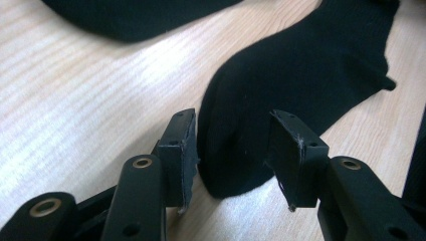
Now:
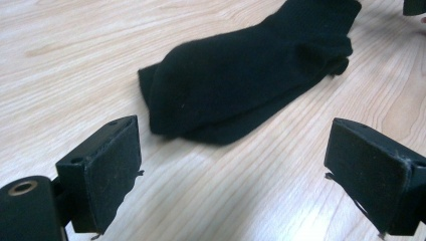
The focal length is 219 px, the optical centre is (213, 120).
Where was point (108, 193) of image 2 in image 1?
on the gripper
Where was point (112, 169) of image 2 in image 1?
on the gripper
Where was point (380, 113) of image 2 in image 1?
[289, 18]
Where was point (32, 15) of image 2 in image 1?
out of view
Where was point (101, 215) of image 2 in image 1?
on the gripper
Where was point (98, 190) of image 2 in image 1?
on the gripper
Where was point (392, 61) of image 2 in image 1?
out of view
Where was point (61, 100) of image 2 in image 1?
out of view
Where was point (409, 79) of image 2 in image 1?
out of view
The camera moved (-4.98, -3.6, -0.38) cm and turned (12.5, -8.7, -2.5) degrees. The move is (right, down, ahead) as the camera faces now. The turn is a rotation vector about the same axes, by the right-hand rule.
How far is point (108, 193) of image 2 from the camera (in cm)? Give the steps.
Same point in image 1: it moves with the camera, so can't triangulate
Estimated depth: about 7.0 cm
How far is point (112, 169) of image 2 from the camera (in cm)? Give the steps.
Same point in image 1: it moves with the camera, so can't triangulate
Estimated depth: about 7.3 cm
